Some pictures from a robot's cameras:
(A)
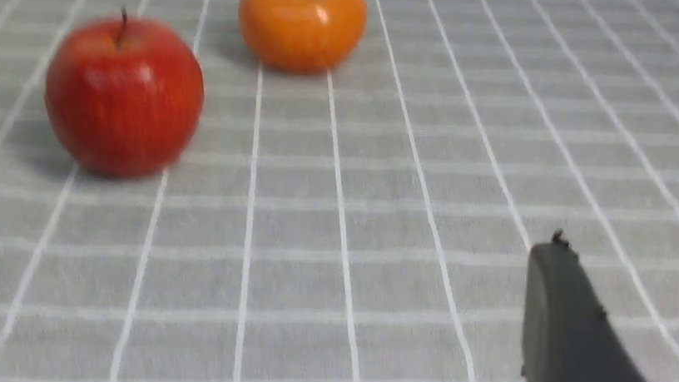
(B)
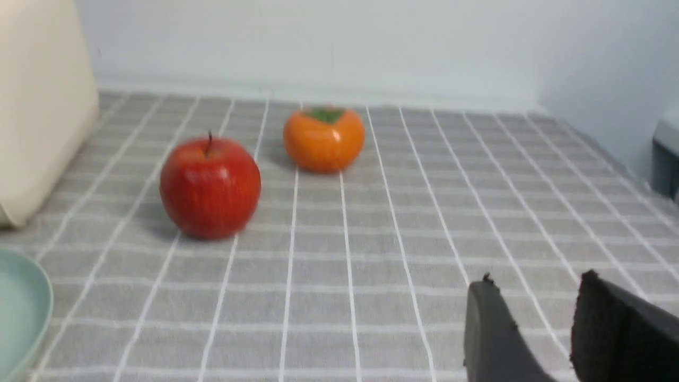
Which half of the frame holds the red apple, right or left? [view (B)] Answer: left
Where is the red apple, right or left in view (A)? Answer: left
